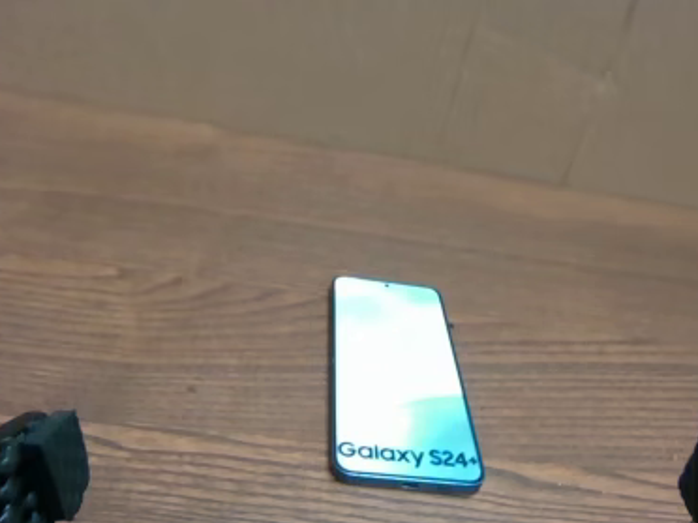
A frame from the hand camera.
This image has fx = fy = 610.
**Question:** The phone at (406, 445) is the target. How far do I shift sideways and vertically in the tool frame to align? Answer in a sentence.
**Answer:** Go 2.1 centimetres to the right and 15.7 centimetres down.

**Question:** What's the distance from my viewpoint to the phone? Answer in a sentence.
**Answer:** The camera is 30.2 centimetres from the phone.

